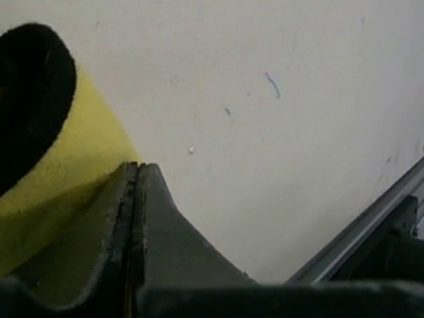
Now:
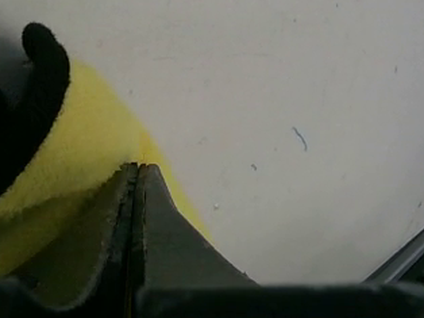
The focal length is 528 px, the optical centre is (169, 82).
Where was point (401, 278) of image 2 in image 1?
[373, 233]
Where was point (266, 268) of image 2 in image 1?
[243, 217]
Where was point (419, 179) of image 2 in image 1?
[387, 134]
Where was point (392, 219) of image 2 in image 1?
[363, 174]
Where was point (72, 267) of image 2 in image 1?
on the gripper
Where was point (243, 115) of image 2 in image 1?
[215, 56]
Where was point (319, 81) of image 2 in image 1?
[289, 27]
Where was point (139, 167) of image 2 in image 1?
on the gripper
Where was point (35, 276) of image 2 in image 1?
on the gripper
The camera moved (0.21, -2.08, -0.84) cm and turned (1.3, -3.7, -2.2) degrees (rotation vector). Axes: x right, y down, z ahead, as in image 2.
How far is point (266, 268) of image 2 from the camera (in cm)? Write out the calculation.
Match in image 1: (243, 217)
Lens distortion: small
Without the rotation = (243, 217) rotated by (-1.3, 3.7, 2.2) degrees = (273, 235)
Disparity in y = 235 - 268 = -33 px
Pixels from centre = 235 - 82 = 153 px
Depth = (focal length × move down - pixels from centre × move ahead) / disparity = (528 × (-2.08) - 153 × (-0.84)) / (-33) = (-1098.24 - (-128.52)) / (-33) = -969.72 / (-33) = 29.4 cm
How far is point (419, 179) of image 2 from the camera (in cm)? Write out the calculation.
Match in image 1: (387, 134)
Lens distortion: small
Without the rotation = (387, 134) rotated by (-1.3, 3.7, 2.2) degrees = (426, 157)
Disparity in y = 157 - 179 = -22 px
Pixels from centre = 157 - 82 = 75 px
Depth = (focal length × move down - pixels from centre × move ahead) / disparity = (528 × (-2.08) - 75 × (-0.84)) / (-22) = (-1098.24 - (-63)) / (-22) = -1035.24 / (-22) = 47.1 cm
